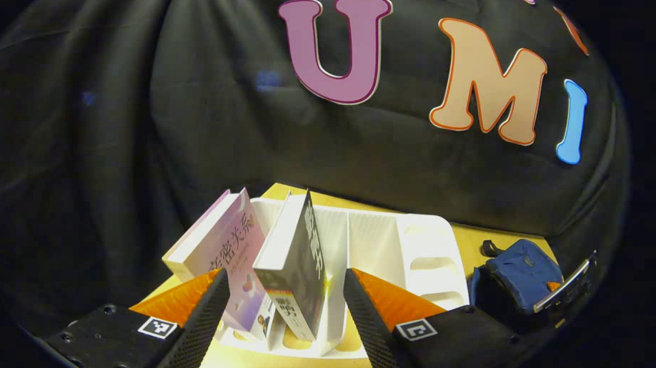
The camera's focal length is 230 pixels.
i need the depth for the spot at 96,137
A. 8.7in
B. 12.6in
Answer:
B
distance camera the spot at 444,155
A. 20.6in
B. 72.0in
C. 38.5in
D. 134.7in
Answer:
A
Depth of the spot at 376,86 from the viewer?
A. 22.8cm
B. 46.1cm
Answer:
B
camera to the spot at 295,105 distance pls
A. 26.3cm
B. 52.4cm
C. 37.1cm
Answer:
B
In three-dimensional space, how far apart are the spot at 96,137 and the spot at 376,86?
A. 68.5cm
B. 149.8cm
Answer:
A
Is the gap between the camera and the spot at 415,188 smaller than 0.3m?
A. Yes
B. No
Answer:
B
